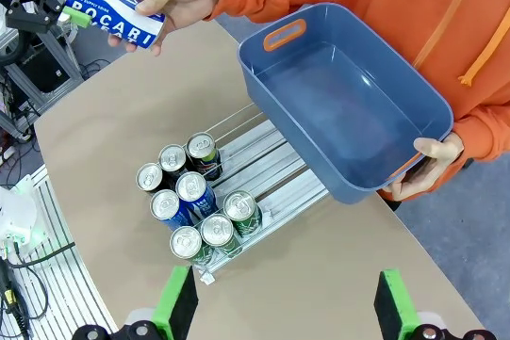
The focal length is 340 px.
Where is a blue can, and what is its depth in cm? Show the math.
Location: (193, 191)
Edge pixels: (185, 203), (209, 185)
Apparent size = √((209 − 185)² + (203 − 185)²) = 30 px
True size ≈ 4.8 cm
Depth = focal length × true size ÷ apparent size = 340 × 4.8 ÷ 30 = 54.4 cm
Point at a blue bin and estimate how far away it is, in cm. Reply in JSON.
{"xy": [351, 105], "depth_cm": 52.0}
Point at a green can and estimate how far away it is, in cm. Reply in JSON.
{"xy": [188, 244], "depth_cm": 51.0}
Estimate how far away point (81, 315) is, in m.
0.721
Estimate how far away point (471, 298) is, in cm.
143.9
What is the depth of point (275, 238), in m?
0.653
